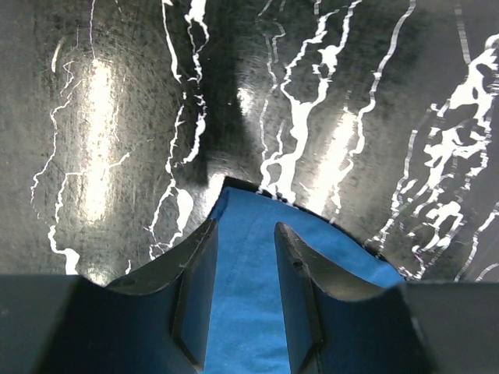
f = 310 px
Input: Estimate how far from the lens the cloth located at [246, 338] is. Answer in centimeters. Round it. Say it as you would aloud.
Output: Twenty-three centimetres
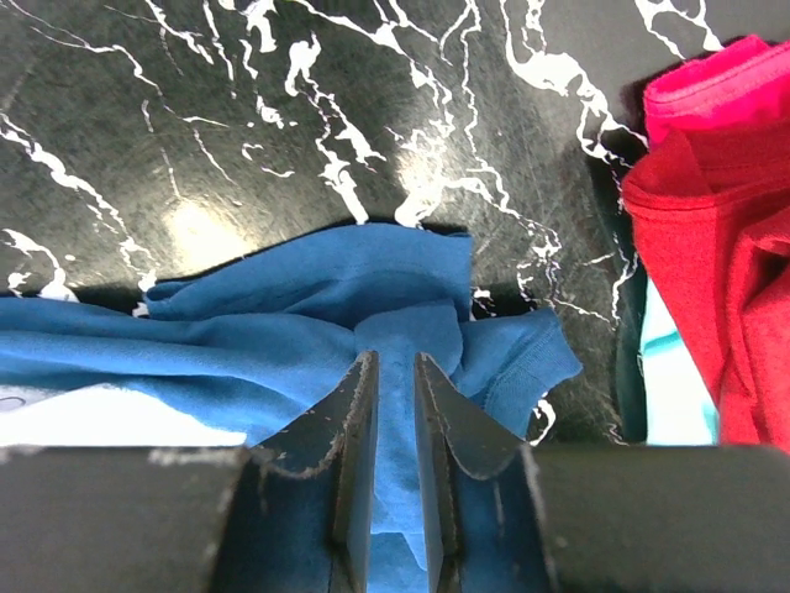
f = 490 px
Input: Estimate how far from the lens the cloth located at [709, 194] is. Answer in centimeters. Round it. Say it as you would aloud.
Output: Eighteen centimetres
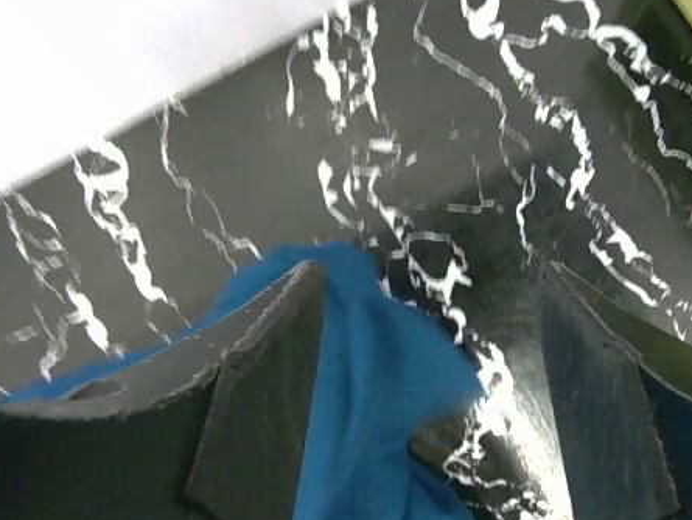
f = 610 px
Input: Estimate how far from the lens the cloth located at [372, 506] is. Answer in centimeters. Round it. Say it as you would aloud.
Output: Twenty-seven centimetres
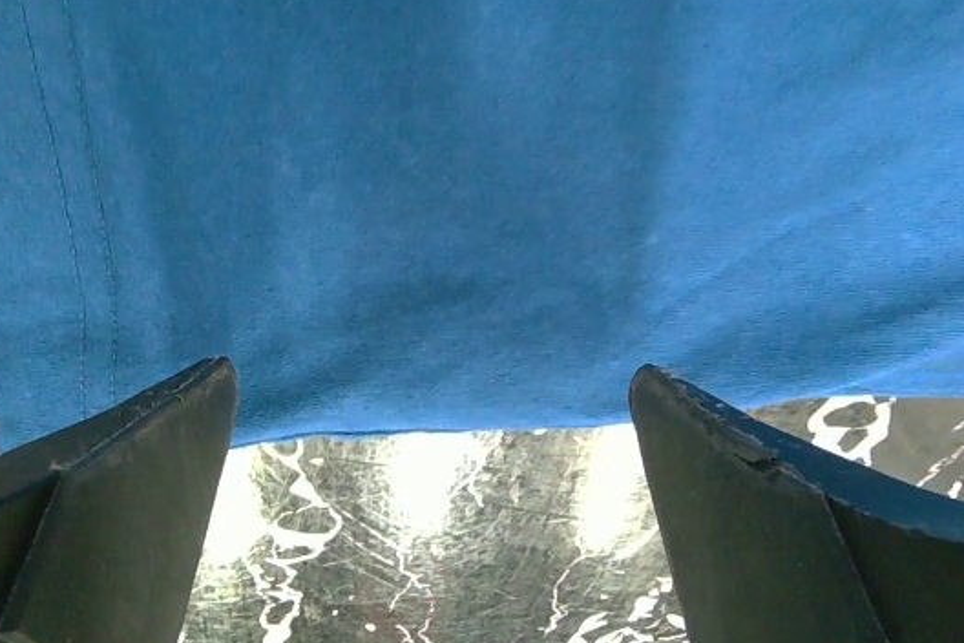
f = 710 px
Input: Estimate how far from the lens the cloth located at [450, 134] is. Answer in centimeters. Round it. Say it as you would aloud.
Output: Thirteen centimetres
